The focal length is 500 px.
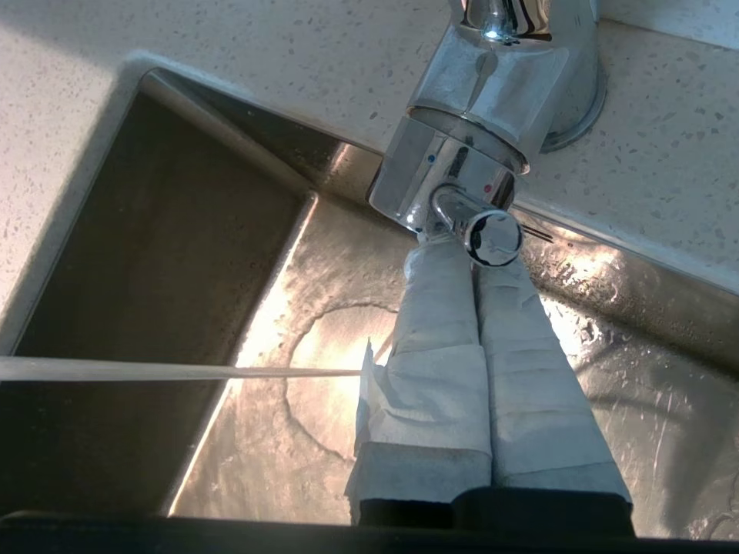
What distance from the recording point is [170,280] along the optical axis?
1.388ft

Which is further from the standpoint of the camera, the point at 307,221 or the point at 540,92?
the point at 307,221

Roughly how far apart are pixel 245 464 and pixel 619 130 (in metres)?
0.455

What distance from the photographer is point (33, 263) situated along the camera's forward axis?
333 mm

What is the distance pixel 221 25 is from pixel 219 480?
41.6cm

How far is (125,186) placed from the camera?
35.8 centimetres

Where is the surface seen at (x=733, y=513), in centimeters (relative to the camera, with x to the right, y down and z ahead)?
(26.7, 17.4, 33.7)

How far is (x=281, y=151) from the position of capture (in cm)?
40.5

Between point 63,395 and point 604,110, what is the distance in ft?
1.327

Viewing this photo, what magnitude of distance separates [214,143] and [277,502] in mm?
334

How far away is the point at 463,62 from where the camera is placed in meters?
0.163

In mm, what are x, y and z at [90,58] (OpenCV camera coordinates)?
(-180, -143, 342)

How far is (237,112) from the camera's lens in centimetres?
33.9

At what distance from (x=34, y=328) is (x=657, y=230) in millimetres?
373

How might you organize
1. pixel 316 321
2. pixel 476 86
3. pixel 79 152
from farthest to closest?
1. pixel 316 321
2. pixel 79 152
3. pixel 476 86

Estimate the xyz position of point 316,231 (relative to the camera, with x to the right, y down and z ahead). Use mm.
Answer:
(-53, -47, 518)

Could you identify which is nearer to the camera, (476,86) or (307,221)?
(476,86)

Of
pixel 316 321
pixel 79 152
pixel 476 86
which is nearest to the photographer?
pixel 476 86

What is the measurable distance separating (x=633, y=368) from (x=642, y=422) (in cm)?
4.2

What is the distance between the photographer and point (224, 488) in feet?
1.676

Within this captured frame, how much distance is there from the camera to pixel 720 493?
34.3cm

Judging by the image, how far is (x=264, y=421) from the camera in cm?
50.9
